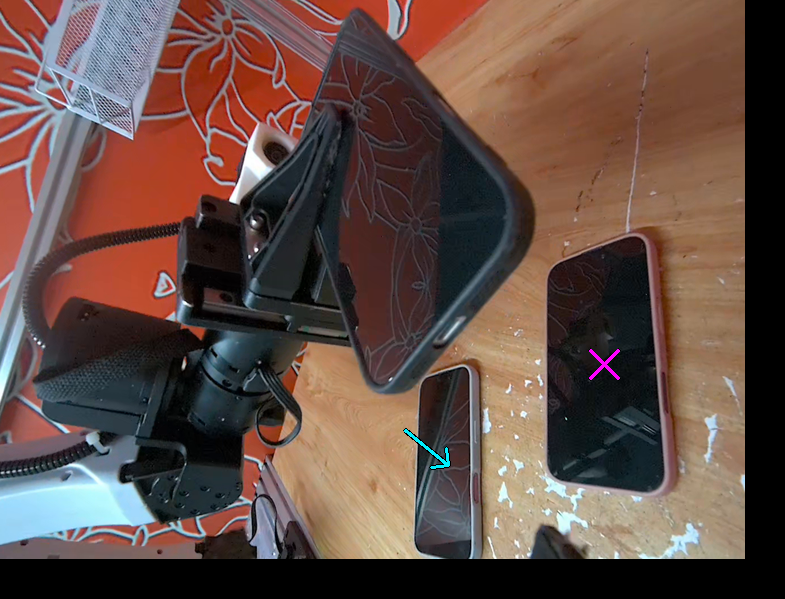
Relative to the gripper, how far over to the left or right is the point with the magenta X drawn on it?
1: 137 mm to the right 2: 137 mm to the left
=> 1
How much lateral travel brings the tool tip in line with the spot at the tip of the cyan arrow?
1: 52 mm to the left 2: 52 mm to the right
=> 2
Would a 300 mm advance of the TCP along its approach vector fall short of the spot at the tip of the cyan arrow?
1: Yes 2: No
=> 2
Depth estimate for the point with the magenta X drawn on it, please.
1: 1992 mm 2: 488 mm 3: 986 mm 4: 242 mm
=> 4
